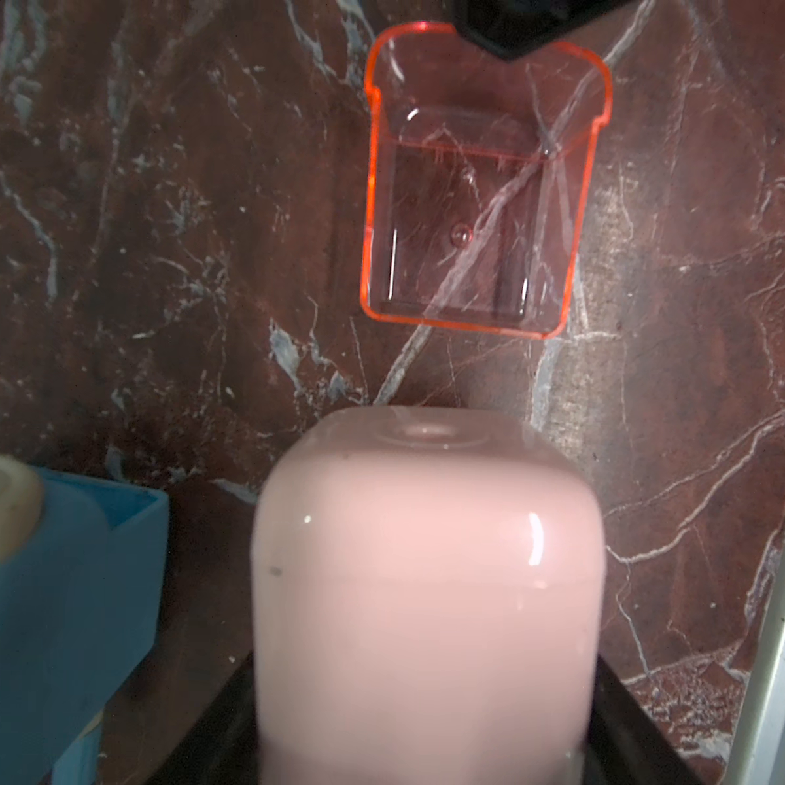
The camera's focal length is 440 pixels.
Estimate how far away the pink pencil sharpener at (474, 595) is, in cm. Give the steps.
True size ~ 5.3 cm
Edges: (252, 595), (602, 595)
Size in the image = 602 - 252 = 350 px
Depth = focal length * true size / size in the image = 440 * 5.3 / 350 = 6.7 cm
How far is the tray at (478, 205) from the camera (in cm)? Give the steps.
True size ~ 6.6 cm
Edges: (368, 166), (588, 191)
Size in the image = sqrt((588 - 368)**2 + (191 - 166)**2) = 221 px
Depth = focal length * true size / size in the image = 440 * 6.6 / 221 = 13.1 cm
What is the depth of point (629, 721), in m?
0.066
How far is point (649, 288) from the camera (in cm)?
13.6
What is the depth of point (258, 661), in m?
0.068
